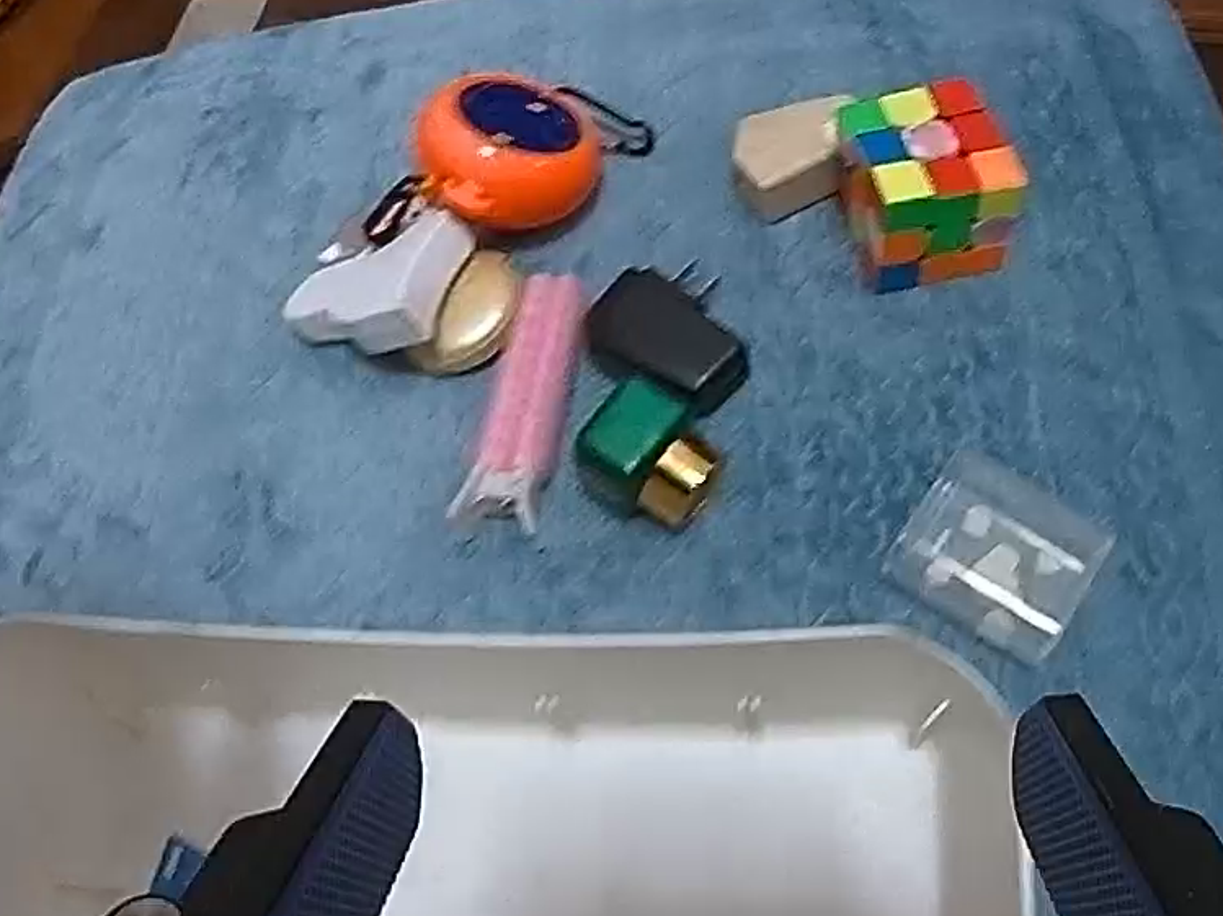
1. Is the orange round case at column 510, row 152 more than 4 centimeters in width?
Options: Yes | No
Yes
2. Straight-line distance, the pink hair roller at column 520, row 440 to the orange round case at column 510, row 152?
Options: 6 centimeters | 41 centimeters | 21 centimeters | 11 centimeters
11 centimeters
